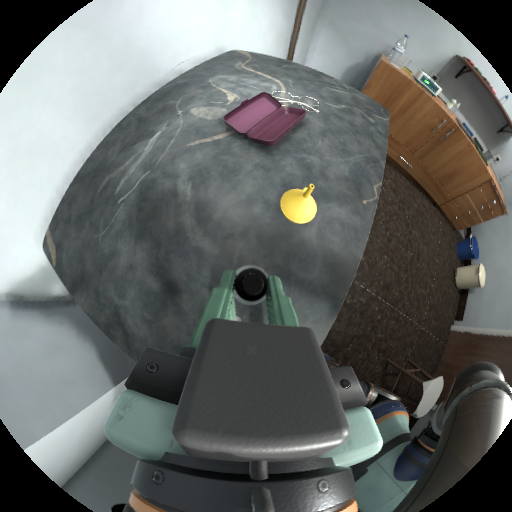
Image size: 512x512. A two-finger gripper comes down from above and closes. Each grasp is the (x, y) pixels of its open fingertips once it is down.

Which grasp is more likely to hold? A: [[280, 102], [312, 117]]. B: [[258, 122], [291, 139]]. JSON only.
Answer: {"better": "B", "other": "misses"}

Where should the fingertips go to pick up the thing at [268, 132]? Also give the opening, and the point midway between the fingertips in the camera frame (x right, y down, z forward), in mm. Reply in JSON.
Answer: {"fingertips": [[264, 117], [298, 133]], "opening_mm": 86, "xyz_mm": [55, -284, 322]}

